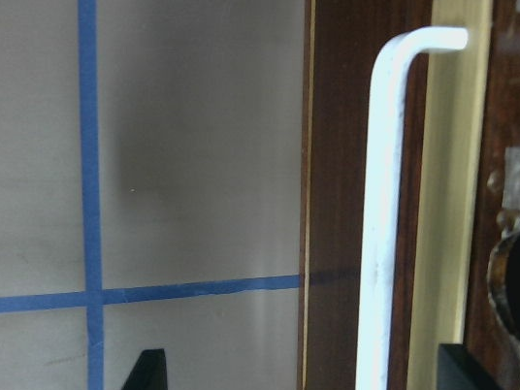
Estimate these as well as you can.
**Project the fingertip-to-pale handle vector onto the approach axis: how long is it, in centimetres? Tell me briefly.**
The pale handle is 0.9 centimeters ahead.

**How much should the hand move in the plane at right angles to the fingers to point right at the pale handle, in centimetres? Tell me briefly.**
Move 3.1 centimeters to the right and 9.2 centimeters up.

